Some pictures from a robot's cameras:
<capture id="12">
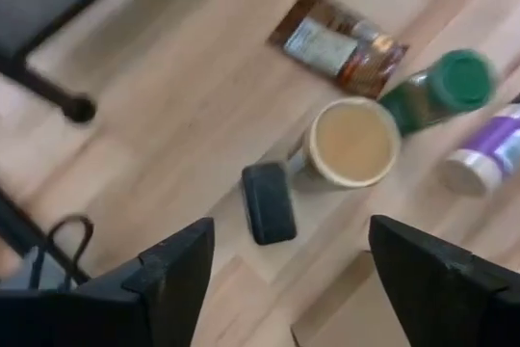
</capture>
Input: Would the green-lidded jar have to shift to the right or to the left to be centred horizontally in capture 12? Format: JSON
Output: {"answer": "left"}
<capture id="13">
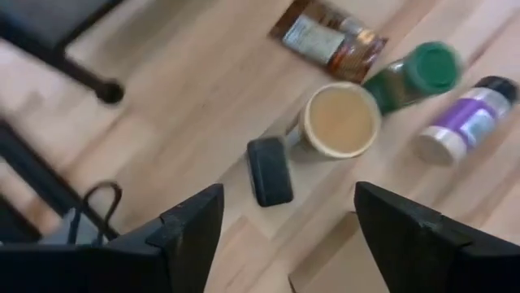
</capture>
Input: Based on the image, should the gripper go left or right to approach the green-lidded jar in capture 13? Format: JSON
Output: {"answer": "right"}
